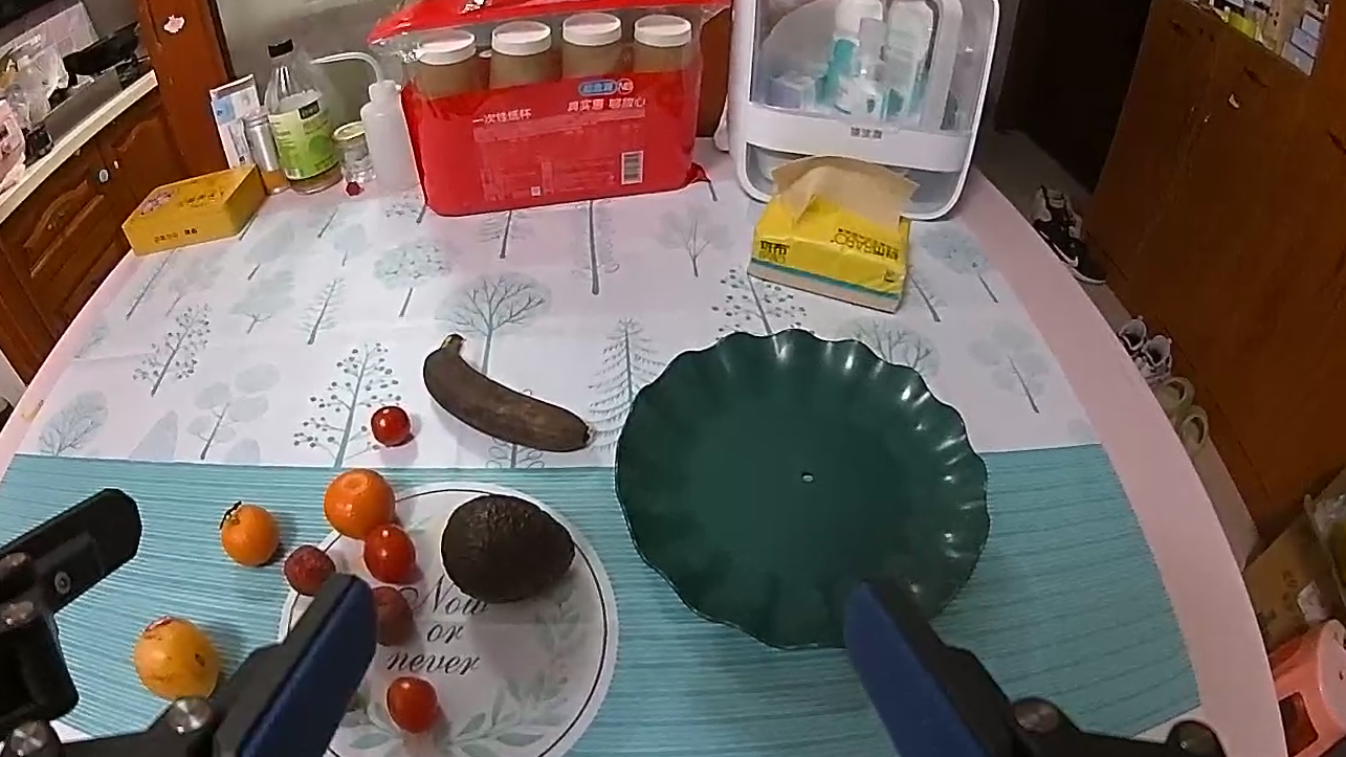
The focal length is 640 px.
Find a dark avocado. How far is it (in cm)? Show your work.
Pixel: (506, 549)
Endpoints: (446, 522), (560, 579)
Apparent size = √((560 − 446)² + (579 − 522)²) = 127 px
True size ≈ 6.6 cm
Distance from the camera = focal length × true size / apparent size = 640 × 6.6 / 127 = 33.3 cm
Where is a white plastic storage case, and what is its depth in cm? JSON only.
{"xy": [861, 34], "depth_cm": 53.6}
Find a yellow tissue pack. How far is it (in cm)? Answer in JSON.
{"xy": [832, 231], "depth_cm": 48.8}
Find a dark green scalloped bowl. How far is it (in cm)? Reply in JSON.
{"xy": [786, 468], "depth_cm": 39.4}
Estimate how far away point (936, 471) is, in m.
0.37
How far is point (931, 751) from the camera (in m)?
0.08
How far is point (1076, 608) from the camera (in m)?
0.31
